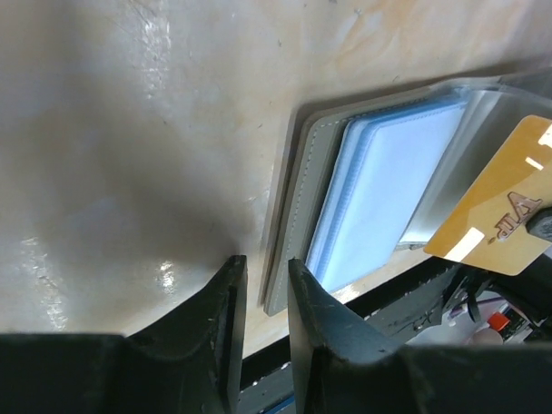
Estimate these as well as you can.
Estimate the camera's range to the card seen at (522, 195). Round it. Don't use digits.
seventeen centimetres
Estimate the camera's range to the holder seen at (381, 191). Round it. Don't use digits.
fifteen centimetres
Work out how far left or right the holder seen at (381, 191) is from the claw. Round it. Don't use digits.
five centimetres to the right
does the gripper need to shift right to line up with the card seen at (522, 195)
yes
